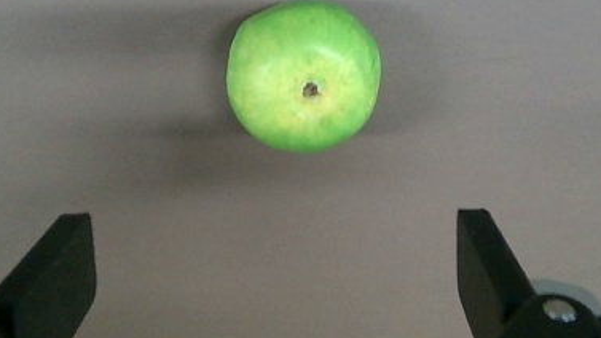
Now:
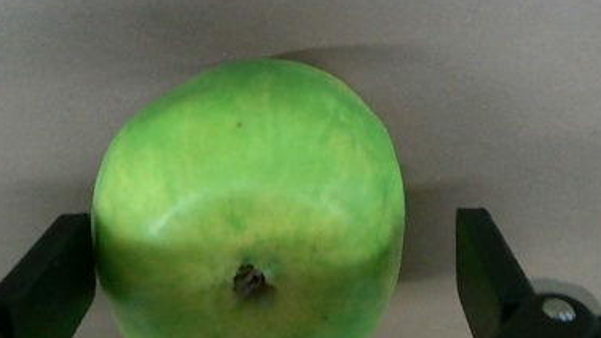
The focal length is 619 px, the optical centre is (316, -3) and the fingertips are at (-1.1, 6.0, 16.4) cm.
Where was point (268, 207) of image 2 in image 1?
[323, 55]
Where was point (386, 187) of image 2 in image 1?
[374, 58]
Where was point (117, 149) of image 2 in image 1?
[247, 30]
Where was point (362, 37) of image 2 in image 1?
out of view
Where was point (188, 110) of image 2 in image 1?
[286, 13]
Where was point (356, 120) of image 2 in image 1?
[362, 28]
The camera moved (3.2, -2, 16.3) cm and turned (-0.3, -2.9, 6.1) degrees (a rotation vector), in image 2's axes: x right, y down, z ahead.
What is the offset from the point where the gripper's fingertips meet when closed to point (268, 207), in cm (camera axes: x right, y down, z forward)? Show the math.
Match in image 1: (323, 55)
Lens distortion: small
Corrected for the turn = (323, 55) rotated by (0.3, 2.9, -6.1) degrees = (360, 49)
Shift in y = 49 - 207 = -158 px
Pixels from centre = 49 - (-3) = 52 px
Depth = (focal length · move down - pixels from centre · move ahead) / shift = (619 · (-2) - 52 · 16.3) / (-158) = (-1238 - 847.6) / (-158) = -2085.6 / (-158) = 13.2 cm
Right of the camera = (x - centre x) · depth / focal length = (268 - 316) · 13.2 / 619 = -1.0 cm
Down from the camera = (y - centre y) · depth / focal length = (207 - (-3)) · 13.2 / 619 = 4.5 cm
Offset = (right, down, depth) - fingertips = (-1.0, 4.5, 13.2) - (-1.1, 6.0, 16.4) = (0.1, -1.5, -3.2) cm
Is that point where the fingertips would close? no
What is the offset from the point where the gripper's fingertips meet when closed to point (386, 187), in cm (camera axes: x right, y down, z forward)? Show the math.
Match in image 1: (374, 58)
Lens distortion: small
Corrected for the turn = (374, 58) rotated by (0.3, 2.9, -6.1) degrees = (412, 47)
Shift in y = 47 - 187 = -140 px
Pixels from centre = 47 - (-3) = 50 px
Depth = (focal length · move down - pixels from centre · move ahead) / shift = (619 · (-2) - 50 · 16.3) / (-140) = (-1238 - 815) / (-140) = -2053 / (-140) = 14.7 cm
Right of the camera = (x - centre x) · depth / focal length = (386 - 316) · 14.7 / 619 = 1.7 cm
Down from the camera = (y - centre y) · depth / focal length = (187 - (-3)) · 14.7 / 619 = 4.5 cm
Offset = (right, down, depth) - fingertips = (1.7, 4.5, 14.7) - (-1.1, 6.0, 16.4) = (2.8, -1.5, -1.7) cm
Is that point where the fingertips would close? maybe
